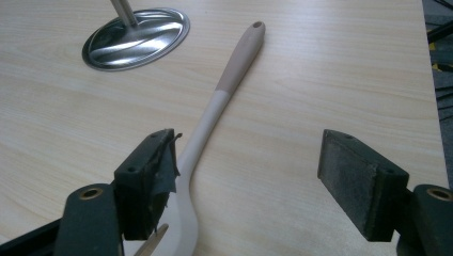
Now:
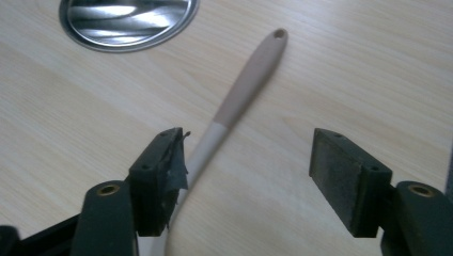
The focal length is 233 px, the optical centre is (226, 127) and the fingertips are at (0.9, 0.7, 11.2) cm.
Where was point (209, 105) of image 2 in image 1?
[210, 85]
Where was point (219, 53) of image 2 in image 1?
[212, 51]
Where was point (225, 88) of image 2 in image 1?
[221, 71]
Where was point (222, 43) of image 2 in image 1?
[213, 44]
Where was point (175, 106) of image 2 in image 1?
[182, 92]
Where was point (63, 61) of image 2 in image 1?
[87, 84]
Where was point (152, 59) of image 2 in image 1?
[158, 66]
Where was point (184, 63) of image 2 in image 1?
[184, 64]
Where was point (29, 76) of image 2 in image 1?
[61, 98]
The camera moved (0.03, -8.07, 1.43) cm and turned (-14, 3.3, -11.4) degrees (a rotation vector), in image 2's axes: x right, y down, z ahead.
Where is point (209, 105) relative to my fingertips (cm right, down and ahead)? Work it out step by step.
Match in image 1: (210, 85)
Lens distortion: small
With the camera's turn undone = (210, 85) rotated by (14, -3.3, 11.4) degrees = (210, 18)
Parallax in y = 18 − 105 = -87 px
Pixels from centre = 18 − 127 = -109 px
Depth = (focal length × move down − pixels from centre × move ahead) ÷ parallax = (233 × (-8.07) − (-109) × 1.43) ÷ (-87) = (-1880.31 − (-155.87)) ÷ (-87) = -1724.44 ÷ (-87) = 19.8 cm
Right of the camera = (x − centre x) × depth ÷ focal length = (209 − 226) × 19.8 ÷ 233 = -1.4 cm
Down from the camera = (y − centre y) × depth ÷ focal length = (105 − 127) × 19.8 ÷ 233 = -1.9 cm
From the fingertips = (right, down, depth) − fingertips = (-1.4, -1.9, 19.8) − (0.9, 0.7, 11.2) = (-2.3, -2.6, 8.6) cm
Is that point where the fingertips would close? no
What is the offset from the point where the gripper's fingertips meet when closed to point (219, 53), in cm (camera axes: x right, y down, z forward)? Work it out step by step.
Match in image 1: (212, 51)
Lens distortion: small
With the camera's turn undone = (212, 51) rotated by (14, -3.3, 11.4) degrees = (219, -22)
Parallax in y = -22 − 53 = -75 px
Pixels from centre = -22 − 127 = -149 px
Depth = (focal length × move down − pixels from centre × move ahead) ÷ parallax = (233 × (-8.07) − (-149) × 1.43) ÷ (-75) = (-1880.31 − (-213.07)) ÷ (-75) = -1667.24 ÷ (-75) = 22.2 cm
Right of the camera = (x − centre x) × depth ÷ focal length = (219 − 226) × 22.2 ÷ 233 = -0.7 cm
Down from the camera = (y − centre y) × depth ÷ focal length = (53 − 127) × 22.2 ÷ 233 = -7.1 cm
From the fingertips = (right, down, depth) − fingertips = (-0.7, -7.1, 22.2) − (0.9, 0.7, 11.2) = (-1.6, -7.8, 11.0) cm
Is that point where the fingertips would close? no
